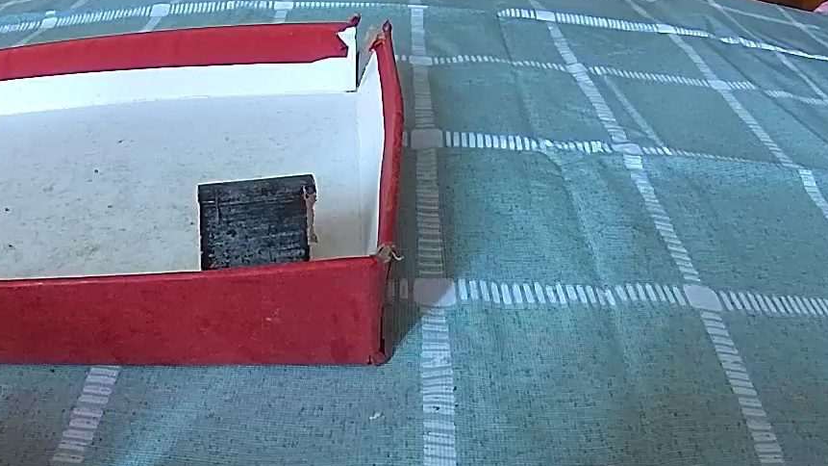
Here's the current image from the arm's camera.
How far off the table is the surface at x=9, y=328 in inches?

About 0.6 inches

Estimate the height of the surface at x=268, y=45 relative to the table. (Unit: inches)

About 1.0 inches

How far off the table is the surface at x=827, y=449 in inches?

About 0.0 inches

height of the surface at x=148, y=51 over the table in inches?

About 1.1 inches

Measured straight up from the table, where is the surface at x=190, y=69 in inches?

About 0.7 inches

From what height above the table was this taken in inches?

About 5.3 inches

